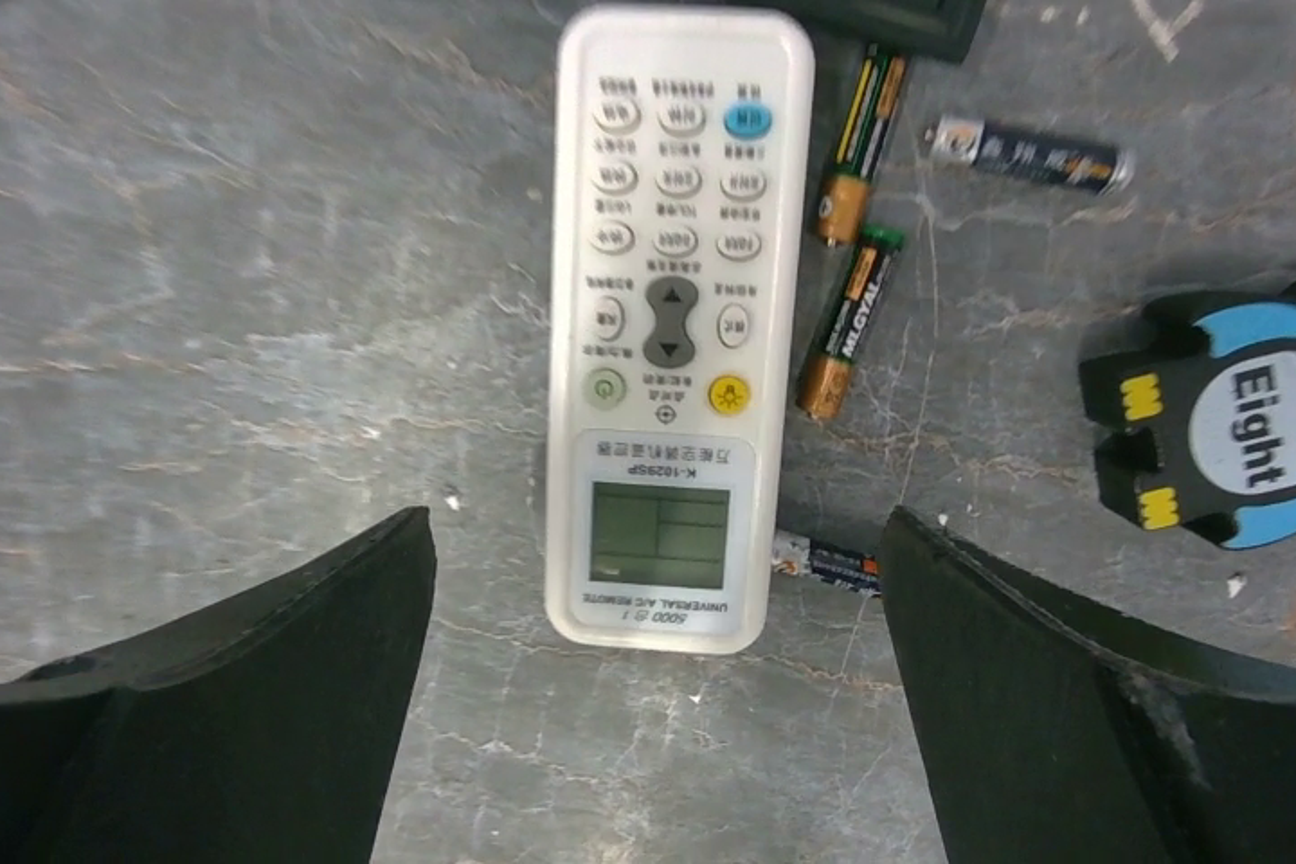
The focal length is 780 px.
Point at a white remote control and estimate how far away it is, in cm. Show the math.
Position in the image: (681, 76)
Edge pixels: (552, 318), (789, 336)
Apparent size = √((789 − 552)² + (336 − 318)²) = 238 px
Actual size ≈ 4.8 cm
Depth = focal length × actual size / apparent size = 780 × 4.8 / 238 = 15.7 cm
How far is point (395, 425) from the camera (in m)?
0.187
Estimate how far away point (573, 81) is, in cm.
14.9
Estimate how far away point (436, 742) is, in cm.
20.5
